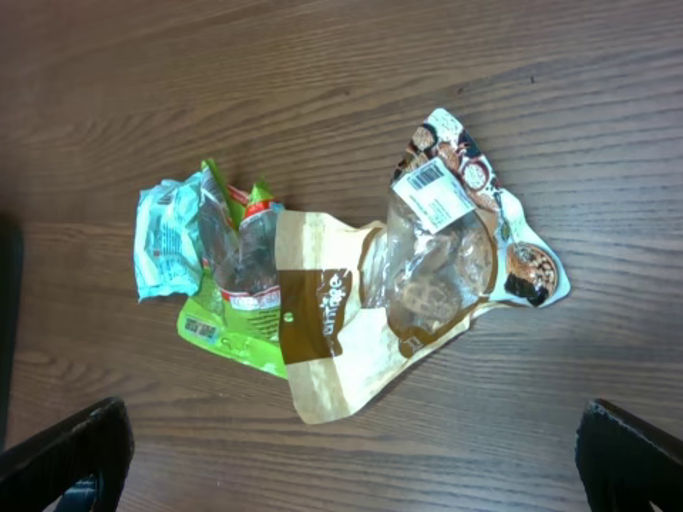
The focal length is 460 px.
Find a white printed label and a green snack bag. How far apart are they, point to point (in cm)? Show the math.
White printed label: at (430, 189), depth ~ 31.5 cm
Green snack bag: at (231, 315), depth ~ 38.4 cm
Gap in the image plane ~ 18.1 cm
Depth gap = 38.4 - 31.5 = 6.9 cm
Total distance = sqrt(gap in the image plane**2 + depth gap**2) = sqrt(18.1**2 + 6.9**2) = 19.4 cm
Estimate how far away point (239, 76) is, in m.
0.450
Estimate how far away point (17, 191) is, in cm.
60.9
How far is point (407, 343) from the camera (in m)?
0.326
